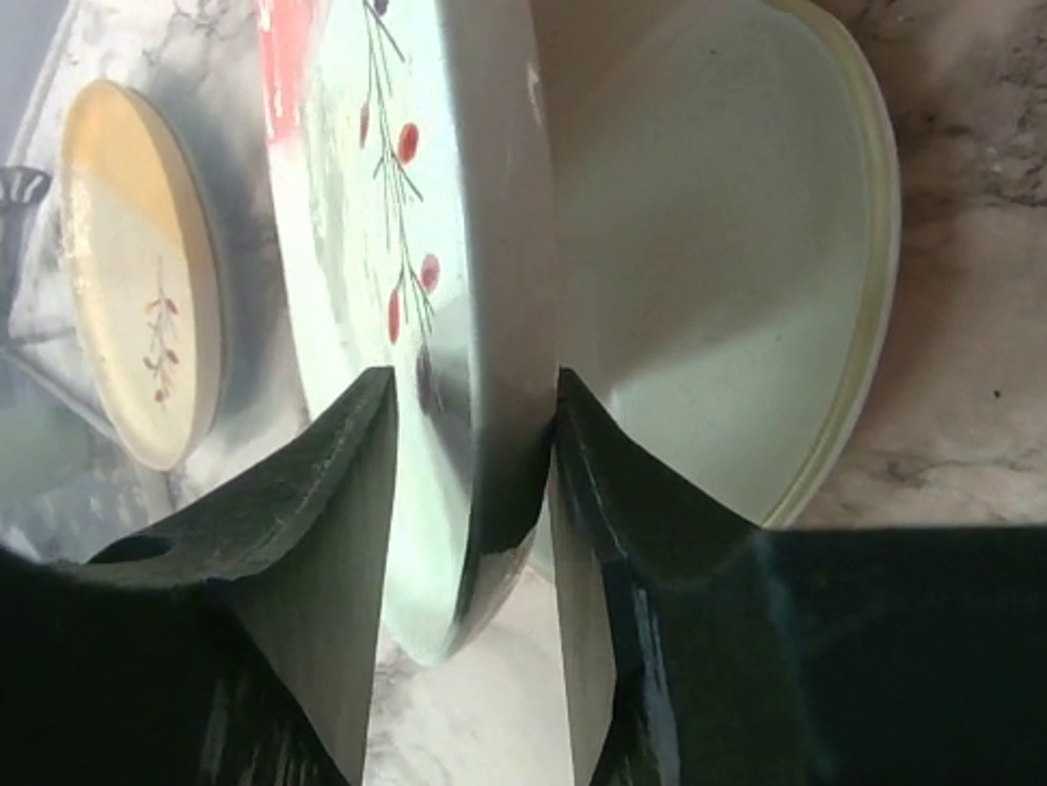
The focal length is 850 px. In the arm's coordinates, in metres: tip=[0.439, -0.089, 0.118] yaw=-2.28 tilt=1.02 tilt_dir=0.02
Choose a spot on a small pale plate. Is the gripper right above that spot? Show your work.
Small pale plate: at (137, 240)
Where the gripper would land: (469, 388)
Gap right in the picture ≈ -0.337 m
Gap up in the picture ≈ -0.011 m, after correcting for the viewing angle (in raw pixels, the point is above the landing spot)
Picture right, in the arm's axes = (cos(yaw), sin(yaw)) = (cos(-2.28), sin(-2.28)) = (-0.651, -0.759)
Picture up, in the arm's axes = (-sin(yaw), cos(yaw)) = (0.759, -0.651)
Move = gap right × picture right + gap up × picture up = -0.337 × (-0.651, -0.759) + (-0.011) × (0.759, -0.651) = (0.211, 0.263) m
Goal = tip + move = (0.439, -0.089) + (0.211, 0.263) = (0.650, 0.174) m
Distance to move = √(0.211² + 0.263²) = 0.337 m
Lined up (within 0.02 m)? 0.337 ≥ 0.02, so no
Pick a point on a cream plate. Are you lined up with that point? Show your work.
Cream plate: at (447, 24)
Where the gripper would land: (469, 388)
Gap right in the picture ≈ 0.022 m, after correcting for the viewing angle (in raw pixels, the point is left of the landing spot)
Gap up in the picture ≈ 0.059 m
Picture right, in the arm's axes = (cos(yaw), sin(yaw)) = (cos(-2.28), sin(-2.28)) = (-0.651, -0.759)
Picture up, in the arm's axes = (-sin(yaw), cos(yaw)) = (0.759, -0.651)
Move = gap right × picture right + gap up × picture up = 0.022 × (-0.651, -0.759) + 0.059 × (0.759, -0.651) = (0.030, -0.055) m
Goal = tip + move = (0.439, -0.089) + (0.030, -0.055) = (0.469, -0.144) m
Distance to move = √(0.030² + (-0.055)²) = 0.063 m
Lined up (within 0.02 m)? 0.063 ≥ 0.02, so no
